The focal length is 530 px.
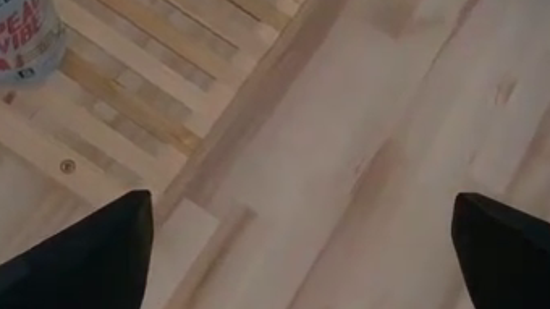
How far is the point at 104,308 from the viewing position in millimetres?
80

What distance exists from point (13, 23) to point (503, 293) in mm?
246

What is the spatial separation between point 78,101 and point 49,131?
0.085ft

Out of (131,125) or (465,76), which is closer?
(131,125)

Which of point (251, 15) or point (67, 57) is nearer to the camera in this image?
point (67, 57)

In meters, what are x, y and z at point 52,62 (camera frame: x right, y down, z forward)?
(-0.134, -0.056, 0.311)

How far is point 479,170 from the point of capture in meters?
0.548

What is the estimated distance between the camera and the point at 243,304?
476 millimetres

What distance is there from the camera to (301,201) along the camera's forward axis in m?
0.507

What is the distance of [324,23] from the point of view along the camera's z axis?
0.556m

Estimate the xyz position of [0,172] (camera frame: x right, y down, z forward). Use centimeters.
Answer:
(-24.6, 1.6, 46.4)

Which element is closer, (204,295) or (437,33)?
(204,295)

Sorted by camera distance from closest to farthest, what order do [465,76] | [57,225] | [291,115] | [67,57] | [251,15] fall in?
[67,57] < [251,15] < [57,225] < [291,115] < [465,76]

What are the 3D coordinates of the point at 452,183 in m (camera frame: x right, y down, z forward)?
(0.181, 0.029, 0.539)

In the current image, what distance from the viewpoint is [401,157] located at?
536 millimetres

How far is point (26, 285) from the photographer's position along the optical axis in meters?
0.065

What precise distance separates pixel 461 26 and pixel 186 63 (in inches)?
14.57

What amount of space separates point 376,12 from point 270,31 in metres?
0.251

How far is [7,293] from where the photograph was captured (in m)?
0.063

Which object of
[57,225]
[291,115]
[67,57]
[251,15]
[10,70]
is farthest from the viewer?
[291,115]

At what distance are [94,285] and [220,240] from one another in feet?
1.362

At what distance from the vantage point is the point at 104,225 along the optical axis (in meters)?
0.085

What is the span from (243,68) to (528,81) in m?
0.386
